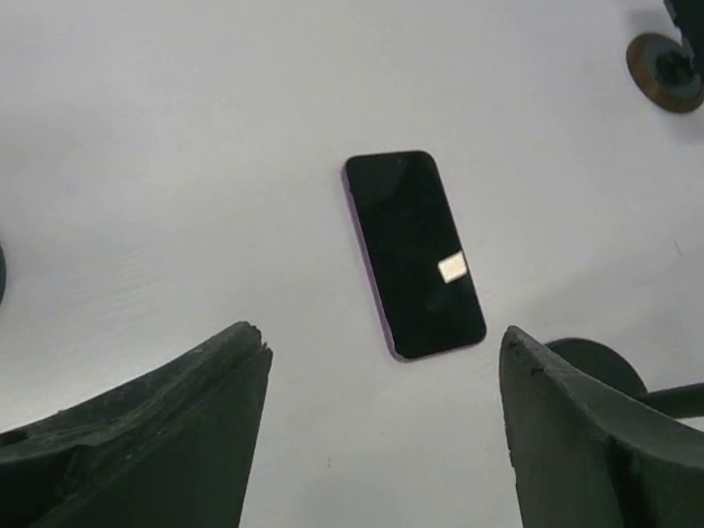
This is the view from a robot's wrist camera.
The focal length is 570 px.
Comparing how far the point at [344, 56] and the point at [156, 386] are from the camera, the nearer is the point at [156, 386].
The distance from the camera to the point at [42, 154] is 35.0 centimeters.
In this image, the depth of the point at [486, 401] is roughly 36.9 centimeters.
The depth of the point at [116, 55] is 38.6 centimeters.
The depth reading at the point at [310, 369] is 34.7 centimeters.
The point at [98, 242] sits 34.1 centimeters from the camera.
